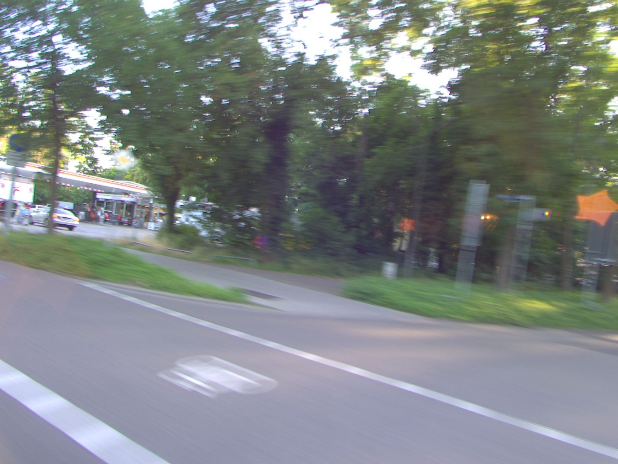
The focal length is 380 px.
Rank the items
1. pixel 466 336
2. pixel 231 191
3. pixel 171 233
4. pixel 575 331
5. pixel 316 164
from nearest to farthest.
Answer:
pixel 466 336
pixel 575 331
pixel 231 191
pixel 171 233
pixel 316 164

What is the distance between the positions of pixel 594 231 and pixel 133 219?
5252cm

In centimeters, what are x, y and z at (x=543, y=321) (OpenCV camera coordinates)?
(763, 279, 1212)

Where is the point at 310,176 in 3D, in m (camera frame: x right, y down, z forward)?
(0.13, -3.75, 27.22)

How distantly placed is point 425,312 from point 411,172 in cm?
1430

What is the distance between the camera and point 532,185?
1285 centimetres

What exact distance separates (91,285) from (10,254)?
4009 millimetres

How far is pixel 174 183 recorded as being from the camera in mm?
22189

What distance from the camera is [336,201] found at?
83.2ft

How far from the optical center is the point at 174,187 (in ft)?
72.7

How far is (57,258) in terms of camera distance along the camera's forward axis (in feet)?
31.1

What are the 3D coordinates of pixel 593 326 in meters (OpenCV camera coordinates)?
(10.15, 3.23, 13.24)

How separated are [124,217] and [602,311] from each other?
56441 millimetres

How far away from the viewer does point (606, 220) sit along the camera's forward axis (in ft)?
48.8

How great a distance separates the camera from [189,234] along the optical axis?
21.9 meters

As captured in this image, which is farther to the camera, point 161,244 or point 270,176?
point 161,244

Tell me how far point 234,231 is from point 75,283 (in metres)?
11.4

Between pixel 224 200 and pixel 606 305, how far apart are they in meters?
18.6

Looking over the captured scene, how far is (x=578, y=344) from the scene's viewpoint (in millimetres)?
9292

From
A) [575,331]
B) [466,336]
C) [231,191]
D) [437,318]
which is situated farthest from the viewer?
[231,191]

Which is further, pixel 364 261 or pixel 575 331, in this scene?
pixel 364 261

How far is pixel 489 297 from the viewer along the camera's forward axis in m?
11.4

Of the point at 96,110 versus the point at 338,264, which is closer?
the point at 96,110
